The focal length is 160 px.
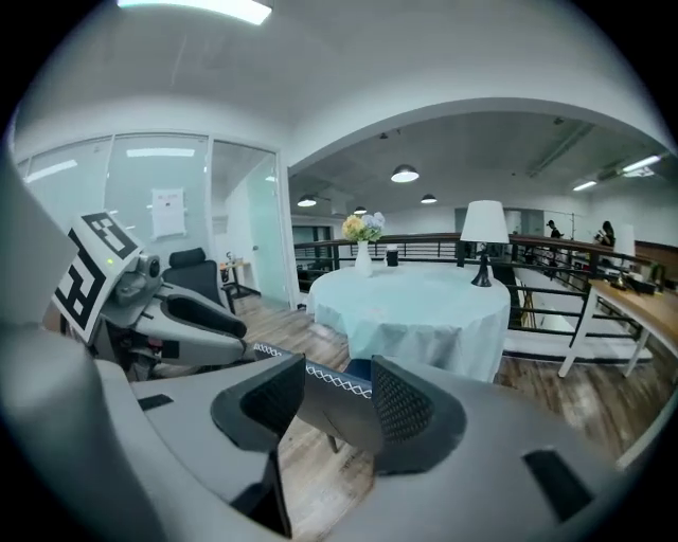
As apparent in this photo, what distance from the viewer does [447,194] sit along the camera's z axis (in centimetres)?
425.5

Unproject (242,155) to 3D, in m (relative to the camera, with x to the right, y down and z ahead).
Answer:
(-1.329, -1.642, 1.690)

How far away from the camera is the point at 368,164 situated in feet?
12.71

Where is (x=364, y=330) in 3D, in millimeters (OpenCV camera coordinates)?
(72, 157, 429)

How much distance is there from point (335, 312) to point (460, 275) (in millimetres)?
728

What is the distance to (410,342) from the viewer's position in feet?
1.25

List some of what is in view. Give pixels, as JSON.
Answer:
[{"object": "backrest", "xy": [318, 378]}]

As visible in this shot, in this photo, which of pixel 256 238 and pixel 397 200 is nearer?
pixel 256 238

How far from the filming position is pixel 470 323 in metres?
0.34

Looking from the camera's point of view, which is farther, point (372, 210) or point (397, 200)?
point (372, 210)

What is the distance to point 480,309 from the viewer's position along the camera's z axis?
1.268 feet

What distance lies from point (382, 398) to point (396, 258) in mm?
1136

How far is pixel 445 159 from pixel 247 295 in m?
6.07

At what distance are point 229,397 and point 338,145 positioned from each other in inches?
85.53

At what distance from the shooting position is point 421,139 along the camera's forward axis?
2645 millimetres

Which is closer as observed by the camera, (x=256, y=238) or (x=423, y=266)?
(x=423, y=266)

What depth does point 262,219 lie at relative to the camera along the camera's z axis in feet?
7.80

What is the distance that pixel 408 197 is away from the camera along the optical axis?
500.7 centimetres
